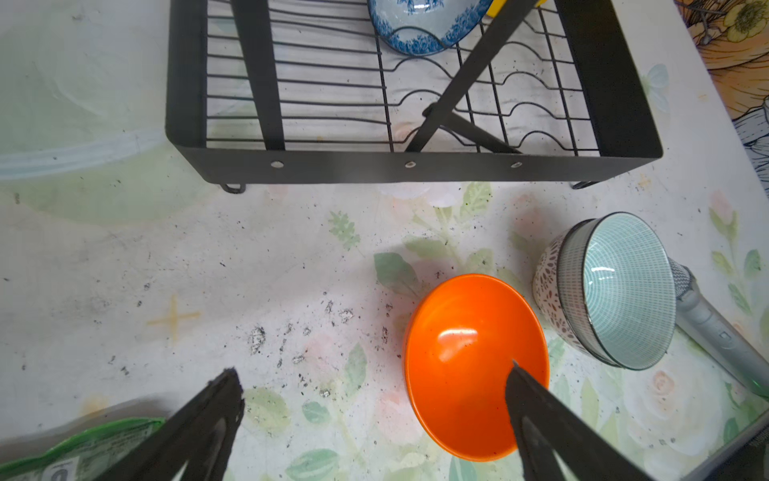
between the orange bowl at (465, 353) and the mint bowl at (623, 287), the one closer to the fingertips is the orange bowl.
The green packet at (91, 441), when compared with the mint bowl at (623, 287) in the photo, sits on the left.
Horizontal move in the image needed to bring the dish rack at (333, 167) to the green packet at (91, 441): left.
